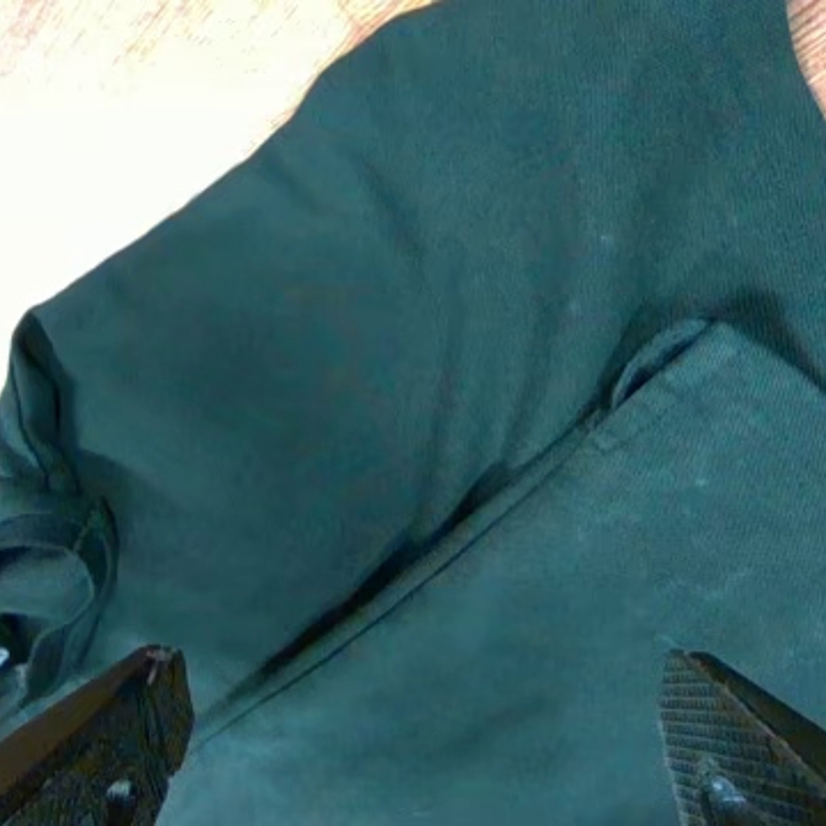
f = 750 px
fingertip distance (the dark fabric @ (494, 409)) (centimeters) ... 14.8
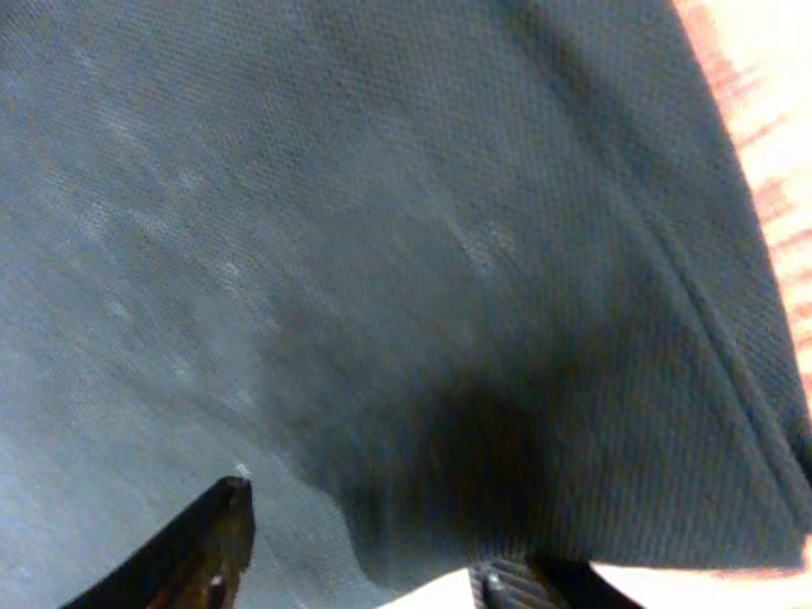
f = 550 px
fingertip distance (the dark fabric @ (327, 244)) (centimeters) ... 4.6
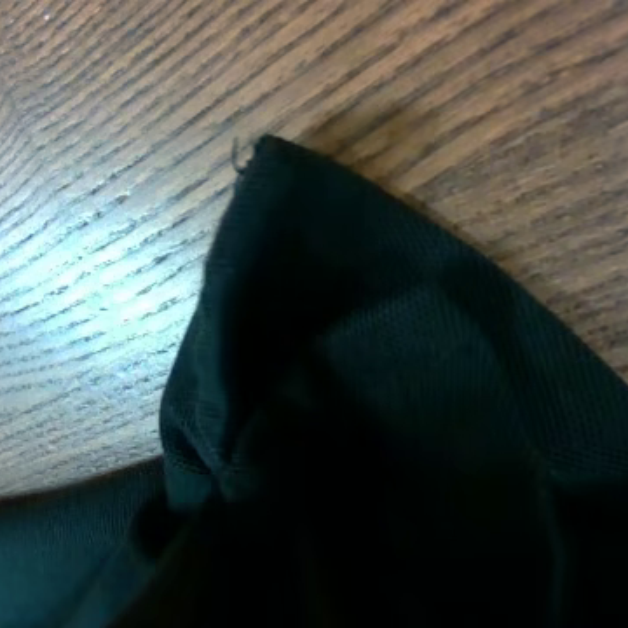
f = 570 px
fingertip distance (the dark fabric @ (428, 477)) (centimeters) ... 2.9
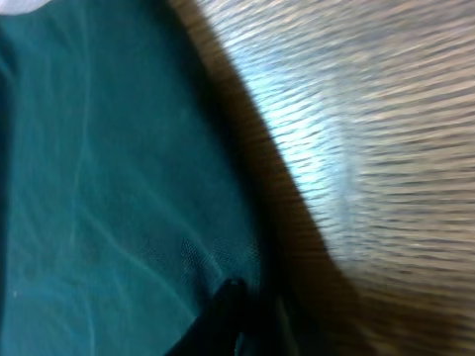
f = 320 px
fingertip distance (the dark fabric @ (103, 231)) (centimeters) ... 8.1
